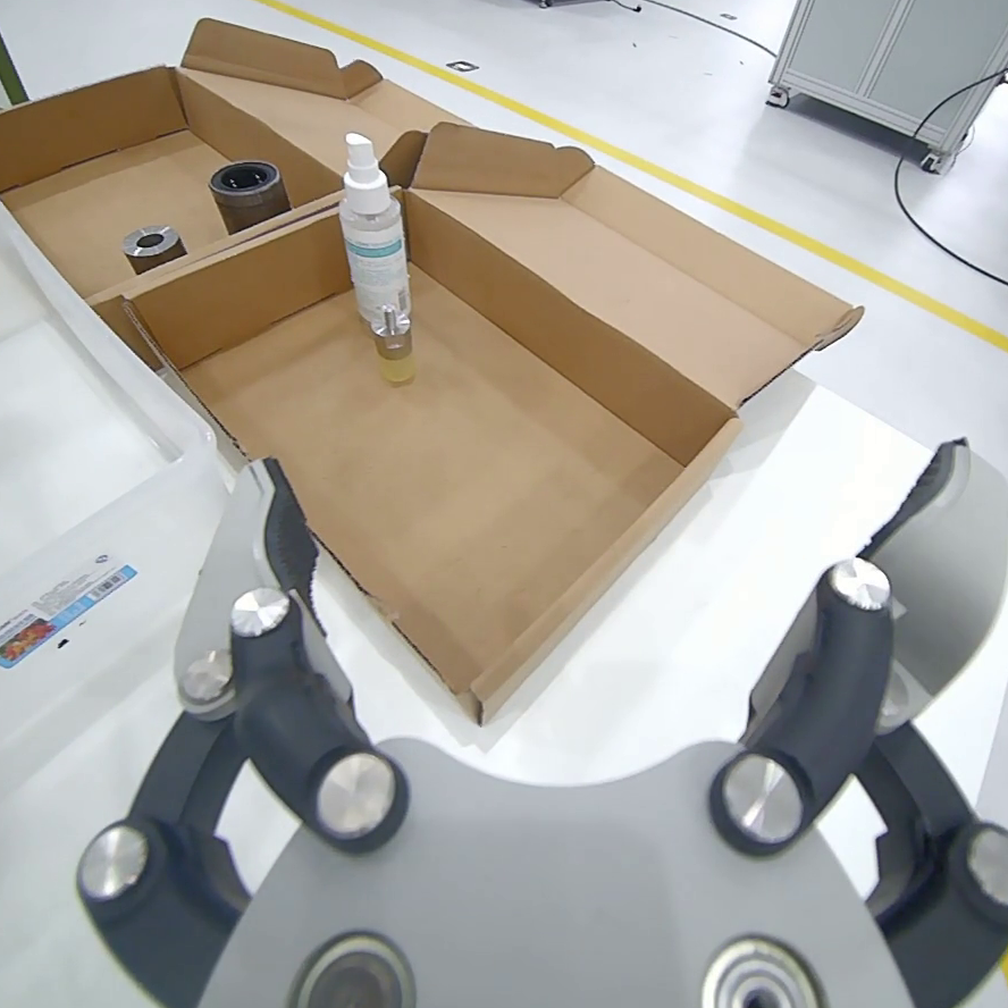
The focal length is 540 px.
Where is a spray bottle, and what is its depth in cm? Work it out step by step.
Position in the image: (374, 234)
Edge pixels: (360, 135), (389, 353)
Span in pixels = sqrt((389 - 360)^2 + (353 - 135)^2) = 220 px
Actual span ≈ 13.6 cm
Depth = focal length * actual span / span in pixels = 540 * 13.6 / 220 = 33.4 cm
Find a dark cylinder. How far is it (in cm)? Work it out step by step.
Position in the image: (245, 191)
Edge pixels: (217, 205), (281, 178)
Span in pixels = sqrt((281 - 217)^2 + (205 - 178)^2) = 69 px
Actual span ≈ 5.1 cm
Depth = focal length * actual span / span in pixels = 540 * 5.1 / 69 = 39.9 cm
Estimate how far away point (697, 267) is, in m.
0.542
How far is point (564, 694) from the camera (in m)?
0.285
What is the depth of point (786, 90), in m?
2.713
